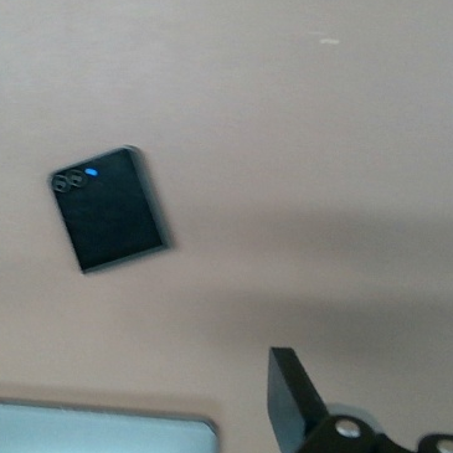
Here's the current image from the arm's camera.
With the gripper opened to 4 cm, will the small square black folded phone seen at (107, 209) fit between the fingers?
nope
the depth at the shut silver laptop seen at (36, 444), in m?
approx. 0.393 m
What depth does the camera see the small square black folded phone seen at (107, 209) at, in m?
approx. 0.363 m
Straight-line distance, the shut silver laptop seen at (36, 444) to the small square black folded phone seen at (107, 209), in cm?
approx. 20.8 cm
